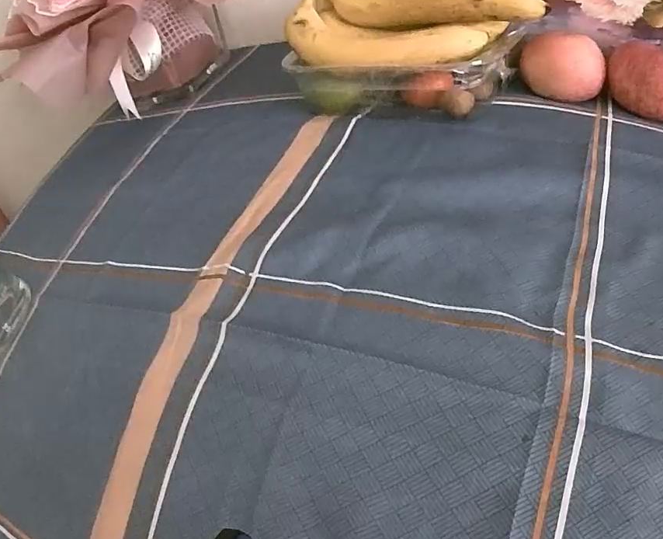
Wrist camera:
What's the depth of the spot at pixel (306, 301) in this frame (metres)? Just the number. 0.269
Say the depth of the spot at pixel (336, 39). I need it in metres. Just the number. 0.359
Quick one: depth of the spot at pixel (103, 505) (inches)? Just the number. 8.8
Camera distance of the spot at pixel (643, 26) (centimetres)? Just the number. 32.2
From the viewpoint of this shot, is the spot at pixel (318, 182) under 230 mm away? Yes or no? No
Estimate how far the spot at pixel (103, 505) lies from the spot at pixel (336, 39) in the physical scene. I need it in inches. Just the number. 14.2
